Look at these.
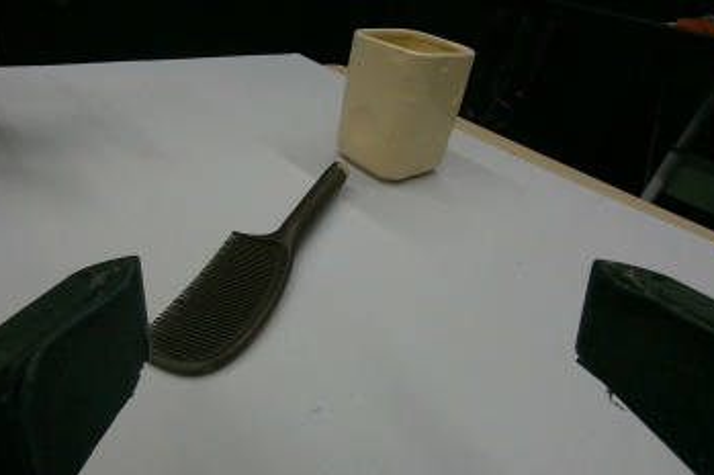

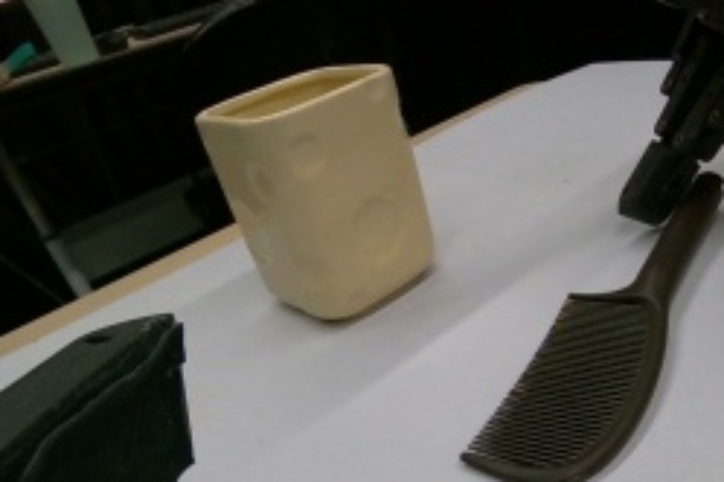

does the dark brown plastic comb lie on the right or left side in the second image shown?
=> right
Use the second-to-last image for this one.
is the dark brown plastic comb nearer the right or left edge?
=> left
